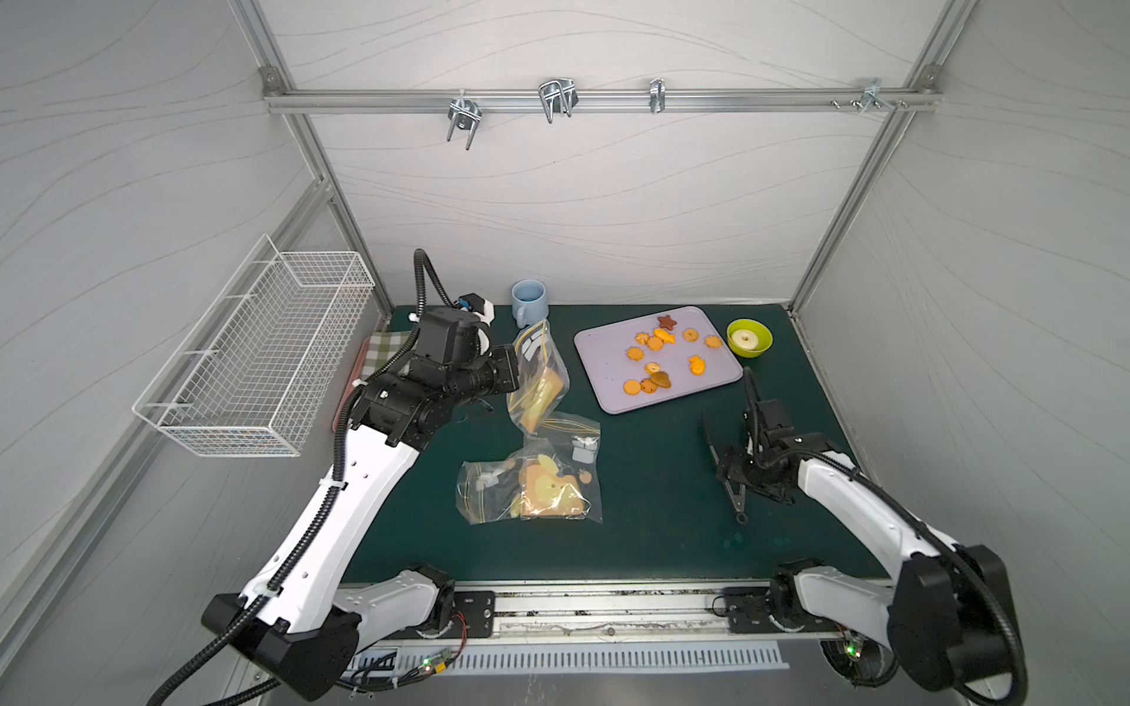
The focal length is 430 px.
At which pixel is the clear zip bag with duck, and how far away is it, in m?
(534, 482), 0.861 m
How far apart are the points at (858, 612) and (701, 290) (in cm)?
81.6
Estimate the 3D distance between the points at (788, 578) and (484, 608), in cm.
50.9
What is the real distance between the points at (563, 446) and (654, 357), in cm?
36.0
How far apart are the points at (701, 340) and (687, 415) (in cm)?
25.0
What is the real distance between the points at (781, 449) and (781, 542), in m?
0.323
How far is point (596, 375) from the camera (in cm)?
107.7
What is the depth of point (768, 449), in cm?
64.0
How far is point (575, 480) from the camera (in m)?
0.895
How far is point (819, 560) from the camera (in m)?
0.683
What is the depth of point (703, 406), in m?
1.046
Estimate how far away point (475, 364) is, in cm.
53.9
